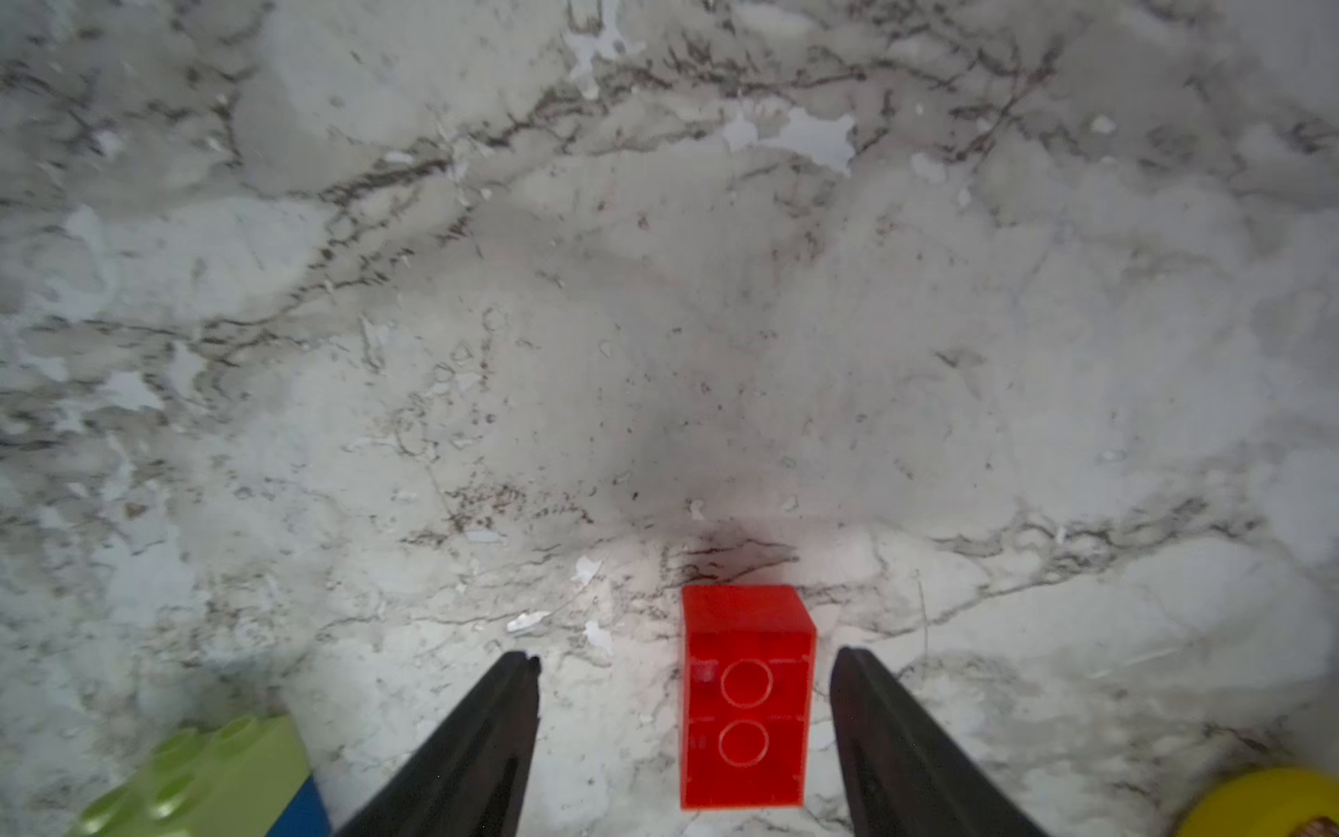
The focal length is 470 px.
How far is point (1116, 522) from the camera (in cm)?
13.9
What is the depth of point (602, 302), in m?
0.120
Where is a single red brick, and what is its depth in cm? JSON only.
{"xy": [745, 697], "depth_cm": 11.7}
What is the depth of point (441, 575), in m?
0.129
